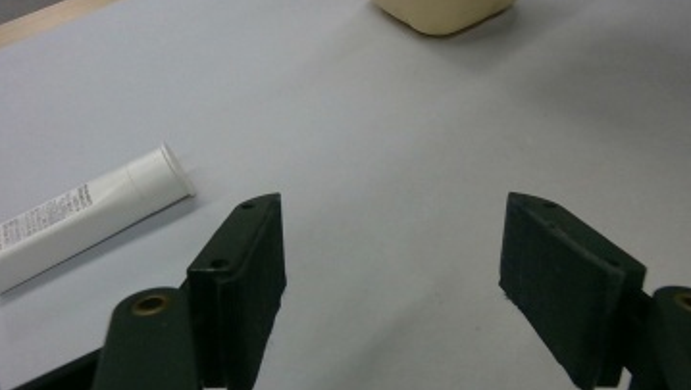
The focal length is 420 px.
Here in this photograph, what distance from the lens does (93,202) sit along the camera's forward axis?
0.175 meters

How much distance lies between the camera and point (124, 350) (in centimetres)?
5.8

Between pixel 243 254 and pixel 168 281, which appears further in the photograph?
pixel 168 281

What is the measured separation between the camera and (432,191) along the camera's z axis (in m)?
0.185

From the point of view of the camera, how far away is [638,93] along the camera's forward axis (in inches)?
8.22

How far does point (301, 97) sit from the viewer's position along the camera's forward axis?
236mm

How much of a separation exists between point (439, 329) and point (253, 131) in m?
0.138

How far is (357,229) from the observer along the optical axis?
0.177m

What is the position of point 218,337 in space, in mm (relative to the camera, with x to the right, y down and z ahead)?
(-21, 24, 71)

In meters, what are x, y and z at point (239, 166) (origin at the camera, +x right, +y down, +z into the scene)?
(-0.052, -0.014, 0.208)

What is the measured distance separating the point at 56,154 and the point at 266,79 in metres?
0.120

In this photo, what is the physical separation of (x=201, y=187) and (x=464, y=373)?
0.463 feet

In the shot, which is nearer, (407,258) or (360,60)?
(407,258)

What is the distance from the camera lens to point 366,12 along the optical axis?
0.284 metres

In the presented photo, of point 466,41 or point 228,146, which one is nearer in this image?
point 228,146

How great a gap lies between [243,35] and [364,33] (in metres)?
0.082

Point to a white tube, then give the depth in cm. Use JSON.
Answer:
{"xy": [72, 216], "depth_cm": 17.3}

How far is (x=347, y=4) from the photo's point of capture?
29.4cm
